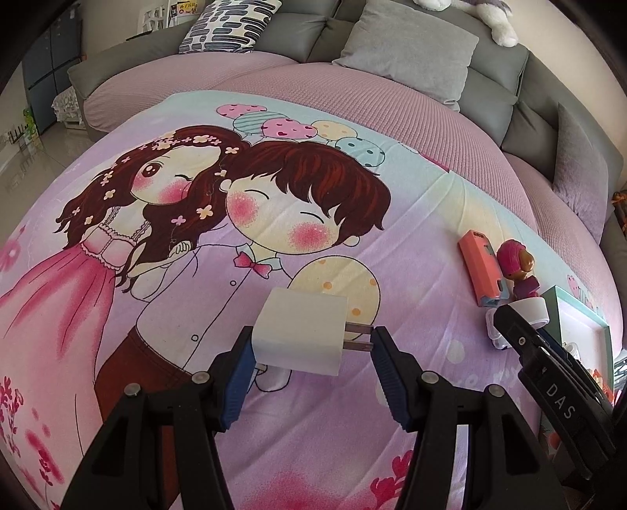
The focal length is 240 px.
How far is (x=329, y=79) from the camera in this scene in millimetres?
409

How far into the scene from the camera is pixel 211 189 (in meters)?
0.174

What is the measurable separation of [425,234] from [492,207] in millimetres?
164

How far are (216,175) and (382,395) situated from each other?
20.4 centimetres

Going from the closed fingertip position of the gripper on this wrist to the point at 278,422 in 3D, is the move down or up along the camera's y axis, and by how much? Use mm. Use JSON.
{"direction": "down", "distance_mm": 46}

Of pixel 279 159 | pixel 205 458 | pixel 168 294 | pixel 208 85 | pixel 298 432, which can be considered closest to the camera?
pixel 205 458

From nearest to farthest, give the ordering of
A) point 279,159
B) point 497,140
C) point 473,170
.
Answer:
point 279,159, point 473,170, point 497,140

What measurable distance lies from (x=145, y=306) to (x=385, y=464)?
0.569ft

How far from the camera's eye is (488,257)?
173 mm

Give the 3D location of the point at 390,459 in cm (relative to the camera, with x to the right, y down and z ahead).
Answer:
(4.6, 11.0, 10.3)

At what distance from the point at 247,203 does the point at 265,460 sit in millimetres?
171

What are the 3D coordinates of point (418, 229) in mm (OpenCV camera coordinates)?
(92, -36, 193)

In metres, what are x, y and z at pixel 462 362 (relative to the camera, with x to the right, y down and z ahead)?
(0.109, 0.067, 0.141)

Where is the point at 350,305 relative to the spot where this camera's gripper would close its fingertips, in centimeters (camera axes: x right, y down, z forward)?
(2.4, -1.3, 2.1)

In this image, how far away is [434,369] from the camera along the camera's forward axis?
13.7cm

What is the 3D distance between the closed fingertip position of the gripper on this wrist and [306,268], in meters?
0.046

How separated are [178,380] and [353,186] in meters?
0.198

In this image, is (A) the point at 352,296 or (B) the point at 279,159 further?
(B) the point at 279,159

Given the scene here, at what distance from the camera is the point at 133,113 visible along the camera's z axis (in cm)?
41.8

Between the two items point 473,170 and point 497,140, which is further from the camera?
point 497,140

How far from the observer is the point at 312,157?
8.46 inches

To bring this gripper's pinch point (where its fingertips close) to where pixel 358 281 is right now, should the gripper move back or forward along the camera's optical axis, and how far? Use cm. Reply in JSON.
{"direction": "forward", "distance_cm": 2.9}

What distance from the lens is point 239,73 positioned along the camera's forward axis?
43.3cm

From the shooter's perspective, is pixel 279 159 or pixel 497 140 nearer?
pixel 279 159

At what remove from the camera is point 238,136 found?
8.44 inches

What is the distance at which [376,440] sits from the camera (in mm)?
109

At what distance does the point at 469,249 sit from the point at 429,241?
0.040 m
